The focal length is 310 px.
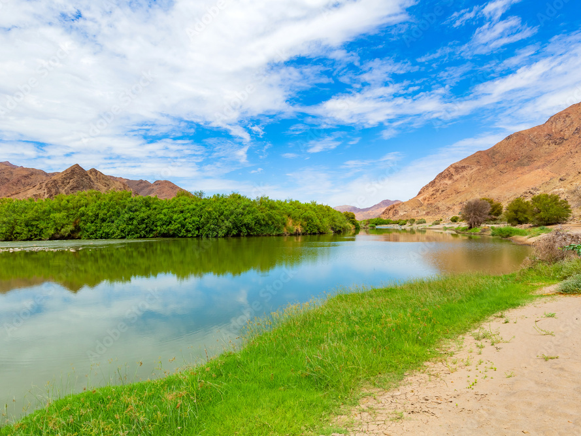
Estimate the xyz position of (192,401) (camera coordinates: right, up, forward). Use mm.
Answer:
(-1687, -3152, 5286)

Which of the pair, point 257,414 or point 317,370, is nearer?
point 257,414

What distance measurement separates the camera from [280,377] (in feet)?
20.0

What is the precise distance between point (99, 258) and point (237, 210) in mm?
38649

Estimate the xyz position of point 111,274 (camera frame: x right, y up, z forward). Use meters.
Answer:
(-13.27, -4.18, 22.81)

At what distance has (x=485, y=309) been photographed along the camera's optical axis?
9730 mm

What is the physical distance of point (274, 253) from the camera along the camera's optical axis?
35.5 metres

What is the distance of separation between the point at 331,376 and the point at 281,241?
1942 inches

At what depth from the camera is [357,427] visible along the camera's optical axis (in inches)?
174

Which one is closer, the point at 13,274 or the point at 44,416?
the point at 44,416

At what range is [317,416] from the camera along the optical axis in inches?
186

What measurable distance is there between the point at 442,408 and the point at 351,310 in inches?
239

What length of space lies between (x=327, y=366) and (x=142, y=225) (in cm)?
6593

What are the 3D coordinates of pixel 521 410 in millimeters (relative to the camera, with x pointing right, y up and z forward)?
(3161, -2650, 4243)

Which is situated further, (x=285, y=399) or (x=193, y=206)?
(x=193, y=206)

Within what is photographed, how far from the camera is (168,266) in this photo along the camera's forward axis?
2639 centimetres

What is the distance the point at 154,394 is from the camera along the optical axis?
5.65 metres

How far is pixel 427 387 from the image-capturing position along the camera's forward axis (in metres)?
5.36

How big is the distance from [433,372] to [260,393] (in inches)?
130

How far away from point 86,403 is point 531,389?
733 cm

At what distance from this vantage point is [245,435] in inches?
169

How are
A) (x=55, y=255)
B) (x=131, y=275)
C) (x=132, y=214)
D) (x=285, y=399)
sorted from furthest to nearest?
(x=132, y=214) > (x=55, y=255) > (x=131, y=275) > (x=285, y=399)

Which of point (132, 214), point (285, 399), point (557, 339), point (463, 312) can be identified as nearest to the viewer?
point (285, 399)
